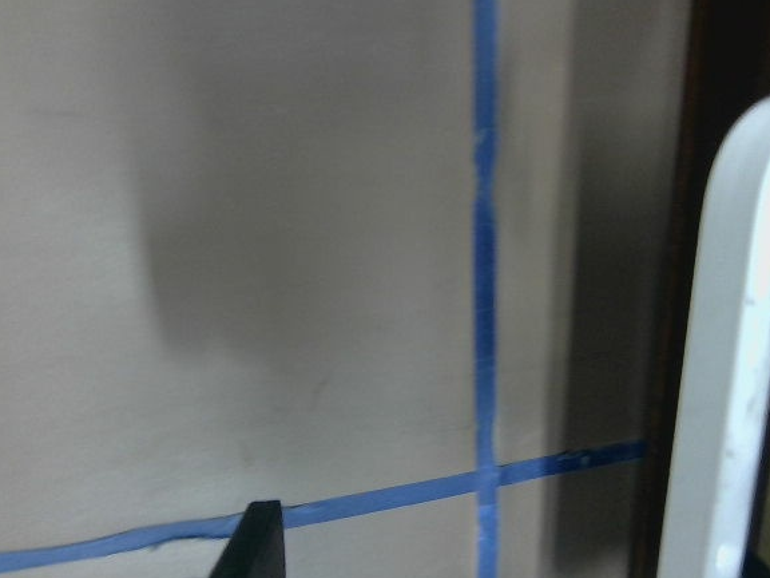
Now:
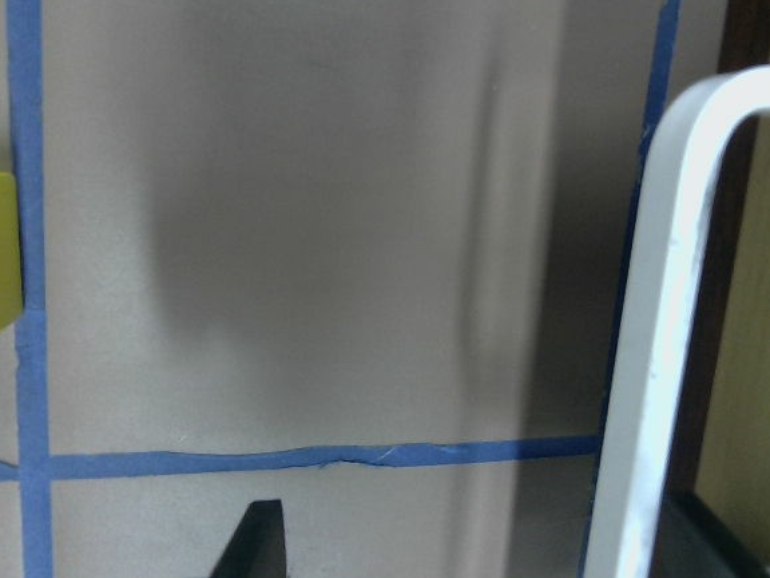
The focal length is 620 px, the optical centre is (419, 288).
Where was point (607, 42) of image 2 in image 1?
[420, 35]
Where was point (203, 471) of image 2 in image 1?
[16, 567]
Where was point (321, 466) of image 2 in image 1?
[154, 544]
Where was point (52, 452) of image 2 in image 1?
out of view
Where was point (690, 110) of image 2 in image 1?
moved
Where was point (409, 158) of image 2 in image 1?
[195, 200]
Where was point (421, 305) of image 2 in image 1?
[242, 359]
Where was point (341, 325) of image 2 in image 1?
[148, 394]
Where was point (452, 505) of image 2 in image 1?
[318, 562]
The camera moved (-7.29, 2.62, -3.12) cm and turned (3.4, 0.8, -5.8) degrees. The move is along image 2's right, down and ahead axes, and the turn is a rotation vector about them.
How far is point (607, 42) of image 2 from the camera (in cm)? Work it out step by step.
Match in image 1: (420, 35)
Lens distortion: small
Corrected for the turn = (420, 35) rotated by (-3.4, -0.8, 5.8) degrees = (435, 78)
Parallax in x = 435 - 607 = -172 px
Pixels from centre = 435 - 419 = 16 px
Depth = (focal length * move right - pixels from centre * move ahead) / parallax = (620 * (-7.29) - 16 * (-3.12)) / (-172) = (-4519.8 - (-49.92)) / (-172) = -4469.88 / (-172) = 26.0 cm
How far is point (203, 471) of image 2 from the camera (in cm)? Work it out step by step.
Match in image 1: (16, 567)
Lens distortion: small
Corrected for the turn = (16, 567) rotated by (-3.4, -0.8, 5.8) degrees = (-37, 571)
Parallax in x = -37 - 203 = -240 px
Pixels from centre = -37 - 419 = -456 px
Depth = (focal length * move right - pixels from centre * move ahead) / parallax = (620 * (-7.29) - (-456) * (-3.12)) / (-240) = (-4519.8 - 1422.72) / (-240) = -5942.52 / (-240) = 24.8 cm
